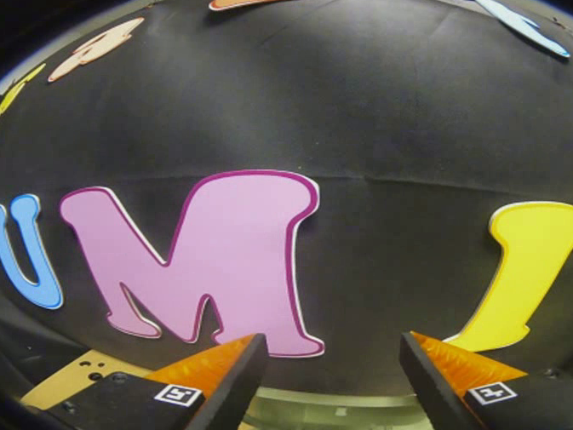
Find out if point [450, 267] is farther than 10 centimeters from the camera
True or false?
true

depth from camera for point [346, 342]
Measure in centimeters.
27.2 centimeters, roughly.

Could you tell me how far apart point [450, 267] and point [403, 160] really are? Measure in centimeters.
It comes to 13.7 centimeters.

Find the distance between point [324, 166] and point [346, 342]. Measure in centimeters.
Roughly 23.2 centimeters.

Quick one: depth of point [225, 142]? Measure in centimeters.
I'd estimate 23.7 centimeters.

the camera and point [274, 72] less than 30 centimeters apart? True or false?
true

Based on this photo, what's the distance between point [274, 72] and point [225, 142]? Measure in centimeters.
It's about 9.2 centimeters.

